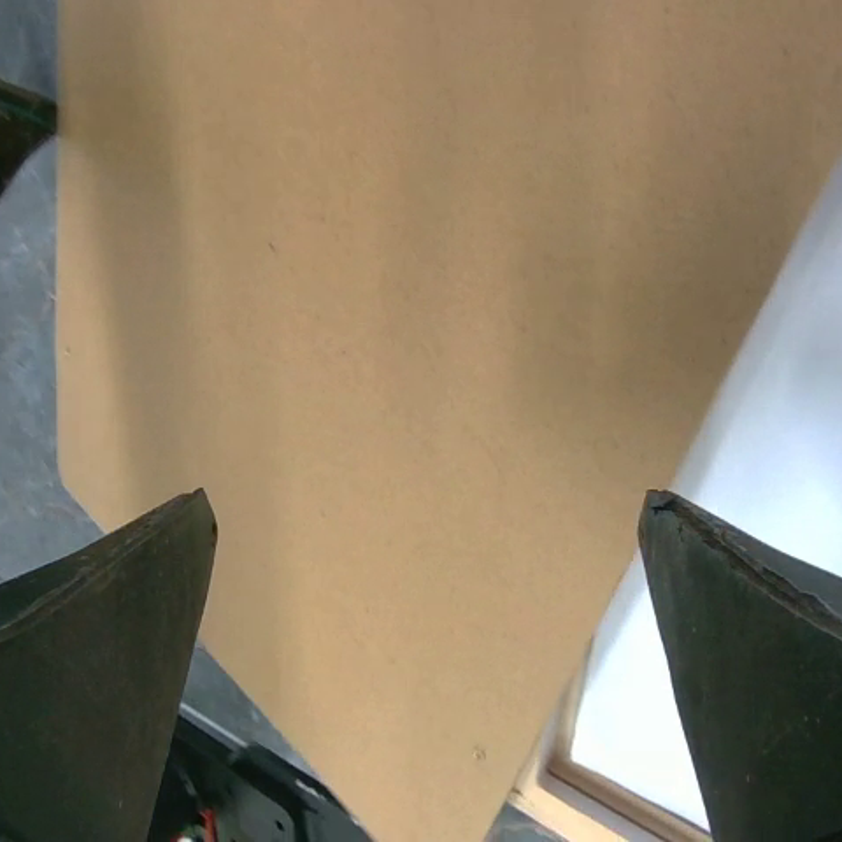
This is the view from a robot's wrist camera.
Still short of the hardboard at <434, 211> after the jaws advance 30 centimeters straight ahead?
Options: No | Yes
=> No
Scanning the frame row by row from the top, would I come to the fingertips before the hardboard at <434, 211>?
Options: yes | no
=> no
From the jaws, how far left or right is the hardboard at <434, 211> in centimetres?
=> right by 0.2 centimeters
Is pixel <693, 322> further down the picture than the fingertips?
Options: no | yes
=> no
